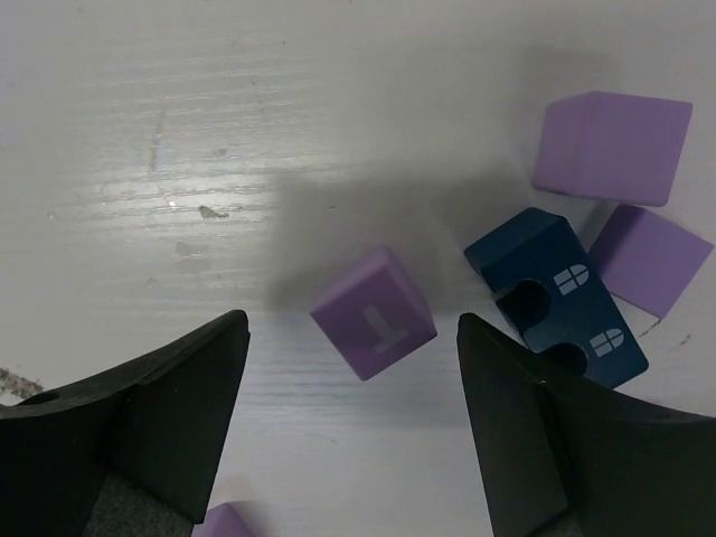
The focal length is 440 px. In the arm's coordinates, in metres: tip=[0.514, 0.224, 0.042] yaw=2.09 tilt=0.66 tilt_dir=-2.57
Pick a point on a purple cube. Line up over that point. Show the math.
Purple cube: at (612, 145)
Spot straight below the gripper: (350, 321)
Offset right in the picture ~ 0.075 m
Offset up in the picture ~ 0.057 m
Picture right, in the arm's axes = (cos(yaw), sin(yaw)) = (cos(2.09), sin(2.09)) = (-0.496, 0.868)
Picture up, in the arm's axes = (-sin(yaw), cos(yaw)) = (-0.868, -0.496)
Move = offset right * picture right + offset up * picture up = 0.075 * (-0.496, 0.868) + 0.057 * (-0.868, -0.496) = (-0.087, 0.037) m
New position = tip + move = (0.514, 0.224) + (-0.087, 0.037) = (0.427, 0.261) m
Length of the move = sqrt((-0.087)**2 + 0.037**2) = 0.095 m
Lined up already (within 0.02 m)? 0.095 >= 0.02, so no
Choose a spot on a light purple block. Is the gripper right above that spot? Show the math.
Light purple block: at (217, 517)
Spot straight below the gripper: (350, 321)
Offset right in the picture ~ -0.059 m
Offset up in the picture ~ -0.094 m
Picture right, in the arm's axes = (cos(yaw), sin(yaw)) = (cos(2.09), sin(2.09)) = (-0.496, 0.868)
Picture up, in the arm's axes = (-sin(yaw), cos(yaw)) = (-0.868, -0.496)
Move = offset right * picture right + offset up * picture up = -0.059 * (-0.496, 0.868) + (-0.094) * (-0.868, -0.496) = (0.111, -0.005) m
New position = tip + move = (0.514, 0.224) + (0.111, -0.005) = (0.625, 0.219) m
Length of the move = sqrt(0.111**2 + (-0.005)**2) = 0.111 m
Lined up (within 0.02 m)? 0.111 >= 0.02, so no
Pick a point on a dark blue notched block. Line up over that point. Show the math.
Dark blue notched block: at (533, 262)
Spot straight below the gripper: (350, 321)
Offset right in the picture ~ 0.056 m
Offset up in the picture ~ 0.023 m
Picture right, in the arm's axes = (cos(yaw), sin(yaw)) = (cos(2.09), sin(2.09)) = (-0.496, 0.868)
Picture up, in the arm's axes = (-sin(yaw), cos(yaw)) = (-0.868, -0.496)
Move = offset right * picture right + offset up * picture up = 0.056 * (-0.496, 0.868) + 0.023 * (-0.868, -0.496) = (-0.048, 0.037) m
New position = tip + move = (0.514, 0.224) + (-0.048, 0.037) = (0.466, 0.261) m
Length of the move = sqrt((-0.048)**2 + 0.037**2) = 0.061 m
Lined up already (within 0.02 m)? 0.061 >= 0.02, so no
